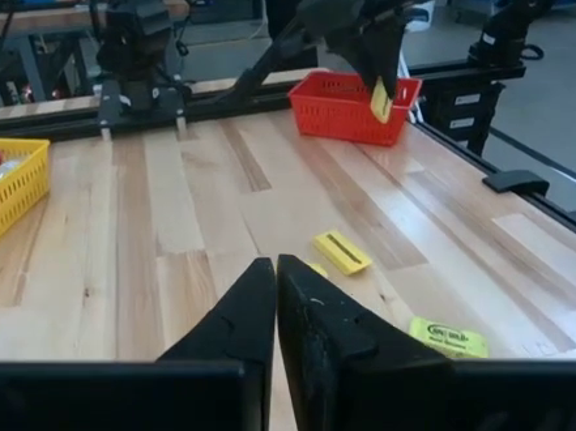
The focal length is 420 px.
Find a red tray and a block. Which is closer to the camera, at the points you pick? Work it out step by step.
Red tray: at (349, 105), depth ≈ 52.2 cm
Block: at (380, 98), depth ≈ 45.2 cm
Compare the depths: 45.2 < 52.2
Answer: block
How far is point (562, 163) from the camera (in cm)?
207.7
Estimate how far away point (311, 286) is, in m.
0.09
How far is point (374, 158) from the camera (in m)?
0.51
